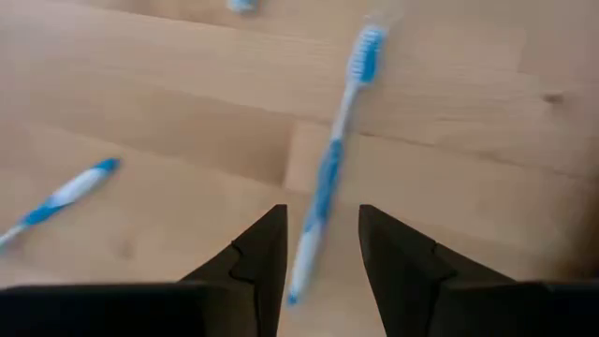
### I want to know how far the point at 142,126 is from the camera. Roughly is fine. Tell me briefly.
Somewhere near 22 centimeters.

### Report the depth value at the point at 346,227. Roughly is fine. Tell me briefly.
Roughly 19 centimeters from the viewpoint.

### What's the distance from my viewpoint to the point at 344,192? Roughly is fine. Tell me briefly.
Depth: 19 centimeters.

### How far away does the point at 489,59 sit from the point where this was shot? Roughly is fine. Tell me briefly.
Roughly 16 centimeters from the viewpoint.

